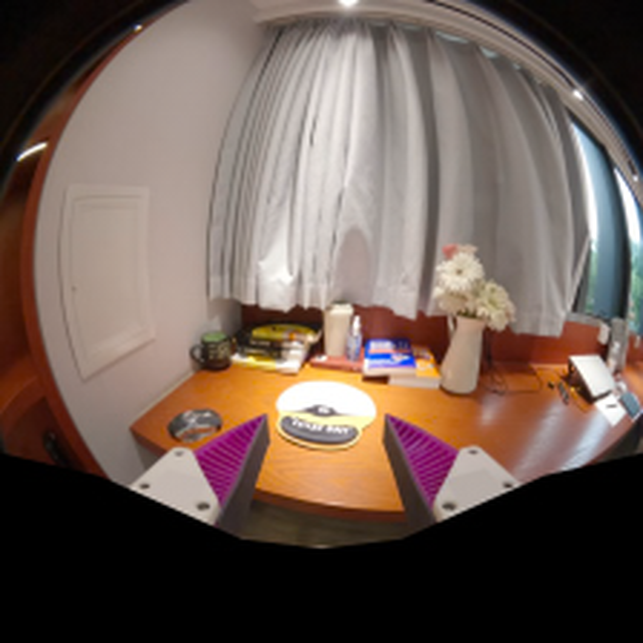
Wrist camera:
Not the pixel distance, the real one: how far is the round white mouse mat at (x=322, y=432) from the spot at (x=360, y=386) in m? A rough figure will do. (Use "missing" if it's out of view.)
0.23 meters
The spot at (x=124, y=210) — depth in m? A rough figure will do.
0.36 meters
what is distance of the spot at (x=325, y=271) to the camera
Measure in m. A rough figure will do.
0.66 meters
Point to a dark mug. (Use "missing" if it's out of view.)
(x=213, y=351)
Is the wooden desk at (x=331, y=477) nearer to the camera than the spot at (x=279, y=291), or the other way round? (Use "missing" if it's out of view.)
the wooden desk at (x=331, y=477)
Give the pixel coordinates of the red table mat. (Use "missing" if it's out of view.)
missing
